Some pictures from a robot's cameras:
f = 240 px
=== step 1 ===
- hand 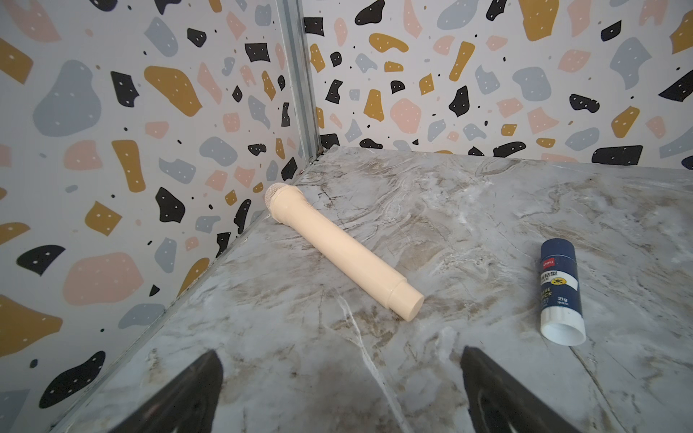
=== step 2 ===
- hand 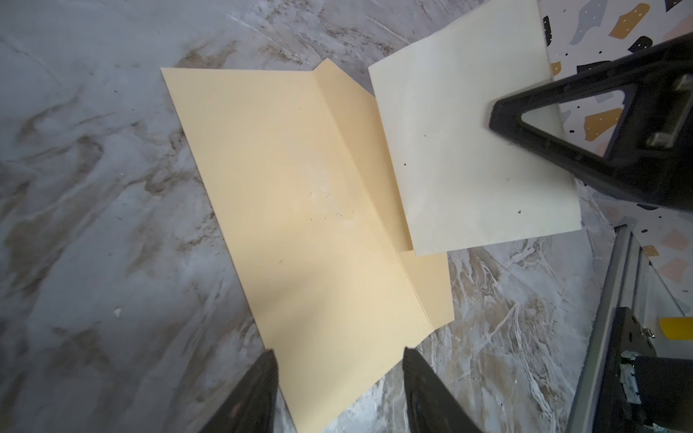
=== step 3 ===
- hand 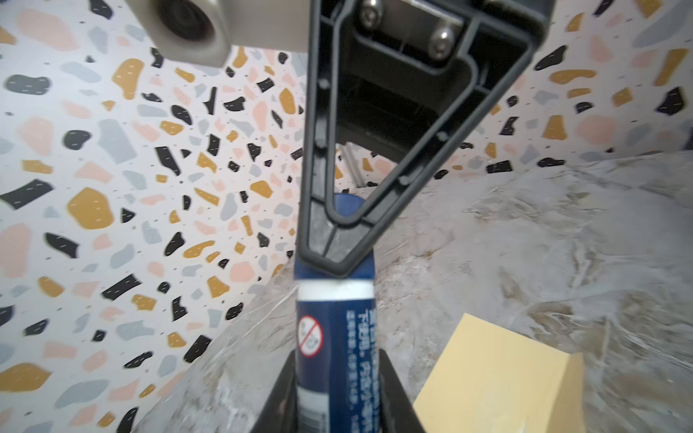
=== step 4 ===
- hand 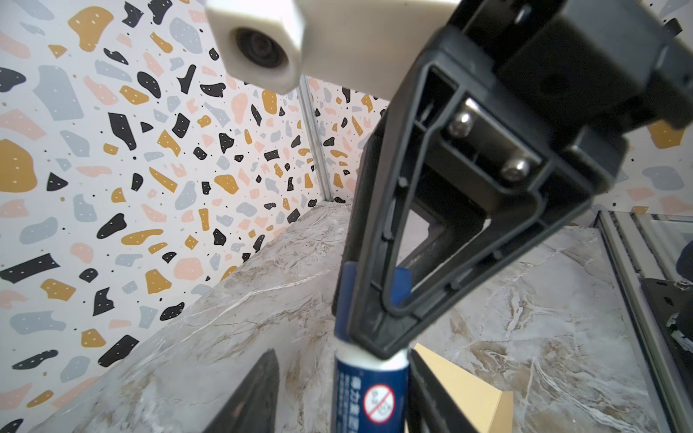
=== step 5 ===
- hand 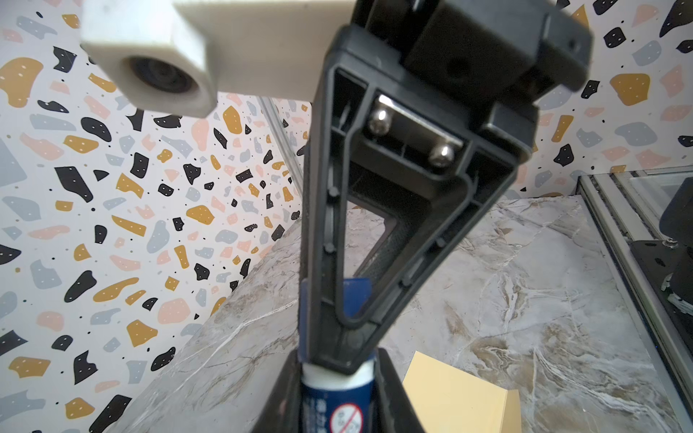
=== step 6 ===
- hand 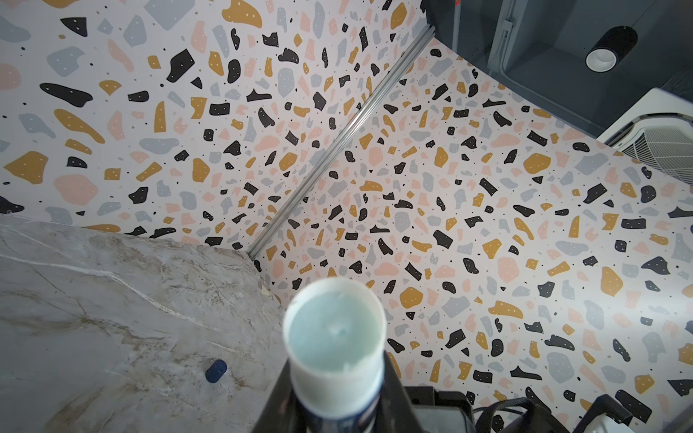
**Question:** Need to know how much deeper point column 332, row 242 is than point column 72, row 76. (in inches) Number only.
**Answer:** 18.0

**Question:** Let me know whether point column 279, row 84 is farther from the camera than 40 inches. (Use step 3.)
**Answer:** No

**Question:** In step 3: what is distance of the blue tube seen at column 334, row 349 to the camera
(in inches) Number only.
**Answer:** 2.6

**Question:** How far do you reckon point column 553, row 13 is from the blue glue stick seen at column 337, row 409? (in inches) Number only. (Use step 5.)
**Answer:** 4.5

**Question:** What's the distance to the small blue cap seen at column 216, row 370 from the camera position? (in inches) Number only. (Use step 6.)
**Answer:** 16.3

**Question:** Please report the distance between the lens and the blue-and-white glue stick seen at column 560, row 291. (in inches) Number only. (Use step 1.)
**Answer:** 7.6

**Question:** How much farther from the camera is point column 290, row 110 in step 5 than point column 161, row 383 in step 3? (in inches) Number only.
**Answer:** 9.0

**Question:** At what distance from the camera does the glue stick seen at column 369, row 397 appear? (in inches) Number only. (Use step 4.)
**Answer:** 2.9

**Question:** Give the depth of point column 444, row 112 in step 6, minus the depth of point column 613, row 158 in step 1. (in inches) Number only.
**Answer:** 14.8

